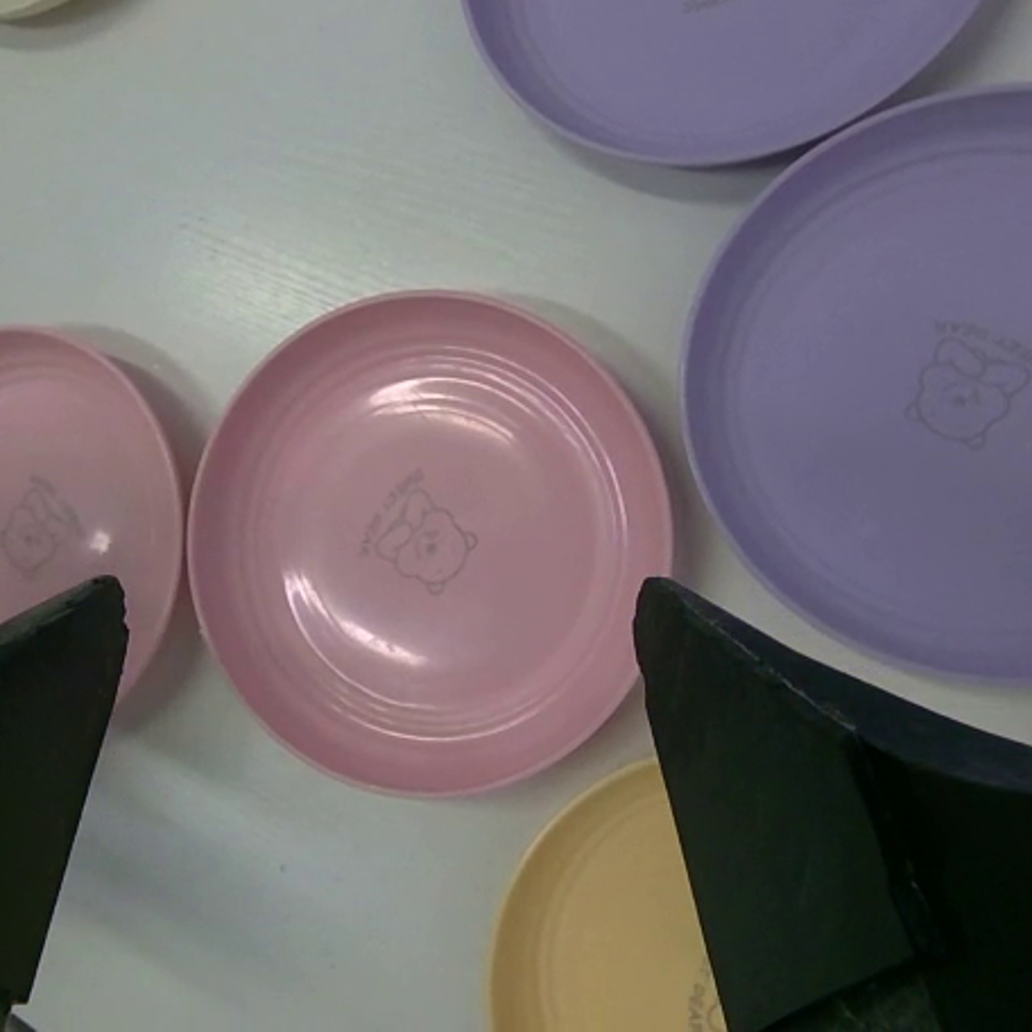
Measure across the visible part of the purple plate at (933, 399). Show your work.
True size ≈ 19.1 cm
Edges: (898, 112), (898, 661)
Size in pixels = 661 − 112 = 549 px
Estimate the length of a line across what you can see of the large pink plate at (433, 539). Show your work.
True size ≈ 19.9 cm
Edges: (356, 781), (499, 304)
Size in pixels = √((499 − 356)² + (781 − 304)²) = 498 px
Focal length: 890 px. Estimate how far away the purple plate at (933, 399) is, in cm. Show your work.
Distance = focal length × true size ÷ size in pixels = 890 × 19.1 ÷ 549 = 31.0 cm
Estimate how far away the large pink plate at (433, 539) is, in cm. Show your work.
Distance = focal length × true size ÷ size in pixels = 890 × 19.9 ÷ 498 = 35.6 cm
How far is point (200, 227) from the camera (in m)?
0.413
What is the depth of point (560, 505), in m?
0.353
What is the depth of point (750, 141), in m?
0.332
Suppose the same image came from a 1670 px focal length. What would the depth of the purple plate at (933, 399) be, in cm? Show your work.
Distance = focal length × true size ÷ size in pixels = 1670 × 19.1 ÷ 549 = 58.1 cm
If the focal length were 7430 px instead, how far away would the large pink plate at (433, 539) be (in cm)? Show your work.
Distance = focal length × true size ÷ size in pixels = 7430 × 19.9 ÷ 498 = 296.9 cm
